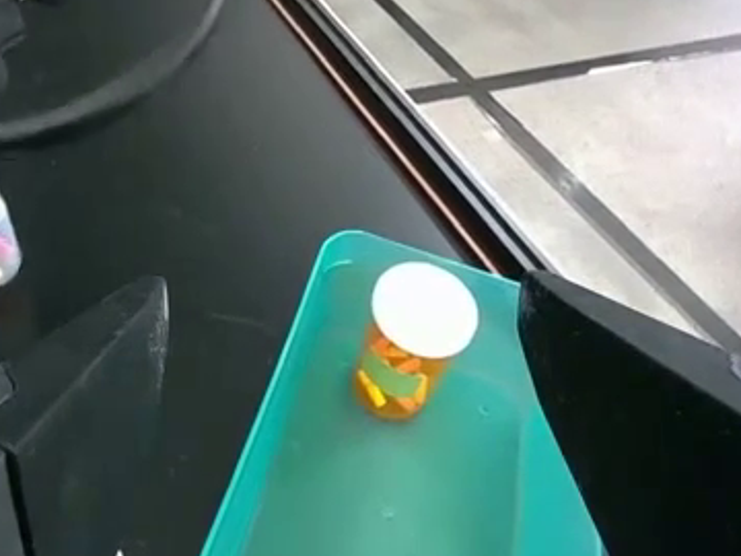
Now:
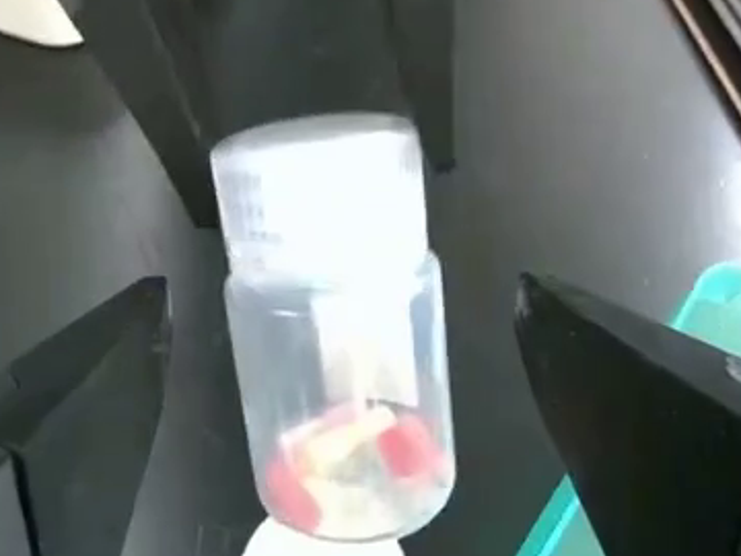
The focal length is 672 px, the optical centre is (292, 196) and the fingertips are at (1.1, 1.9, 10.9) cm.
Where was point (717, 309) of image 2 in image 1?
[349, 269]
